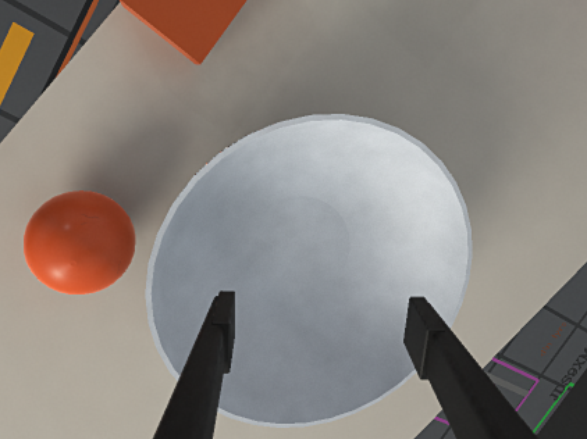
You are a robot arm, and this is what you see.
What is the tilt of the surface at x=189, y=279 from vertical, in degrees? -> 50 degrees
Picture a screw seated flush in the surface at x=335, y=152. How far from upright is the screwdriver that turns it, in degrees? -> 40 degrees
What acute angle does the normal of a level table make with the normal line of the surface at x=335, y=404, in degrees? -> 78 degrees
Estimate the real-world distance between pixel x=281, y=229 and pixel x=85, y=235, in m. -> 0.126 m
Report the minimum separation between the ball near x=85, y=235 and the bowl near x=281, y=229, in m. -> 0.013 m
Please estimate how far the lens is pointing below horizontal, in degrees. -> 65 degrees
